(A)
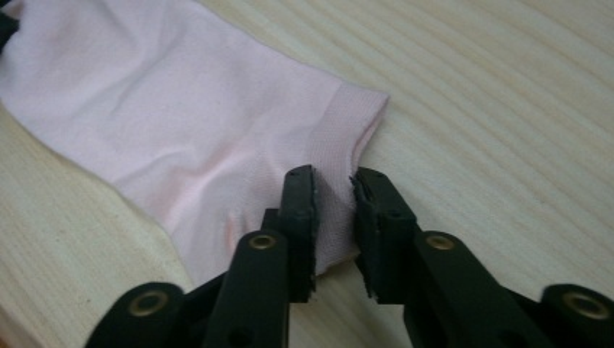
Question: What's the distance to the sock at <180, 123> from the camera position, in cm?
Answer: 10 centimetres

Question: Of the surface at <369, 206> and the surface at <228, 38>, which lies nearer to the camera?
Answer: The surface at <369, 206>

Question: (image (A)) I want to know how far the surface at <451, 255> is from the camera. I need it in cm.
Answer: 6 centimetres

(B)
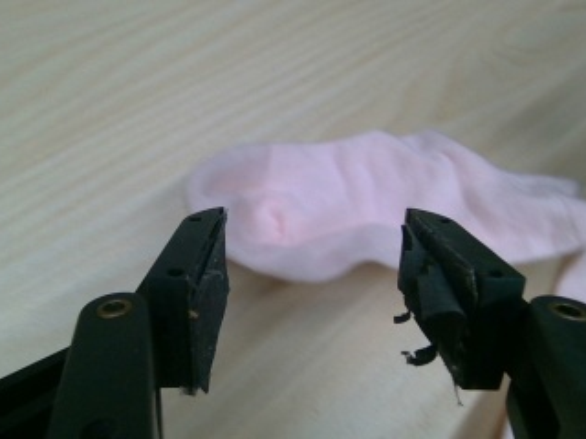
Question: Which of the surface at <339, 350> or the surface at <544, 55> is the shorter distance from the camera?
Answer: The surface at <339, 350>

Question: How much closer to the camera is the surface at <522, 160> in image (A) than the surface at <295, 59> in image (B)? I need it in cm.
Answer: 10 centimetres

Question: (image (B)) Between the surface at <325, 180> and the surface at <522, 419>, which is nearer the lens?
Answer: The surface at <522, 419>

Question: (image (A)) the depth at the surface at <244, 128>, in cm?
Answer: 10 centimetres

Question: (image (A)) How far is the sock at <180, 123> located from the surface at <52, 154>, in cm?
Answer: 6 centimetres

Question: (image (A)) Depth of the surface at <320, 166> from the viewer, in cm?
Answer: 9 centimetres

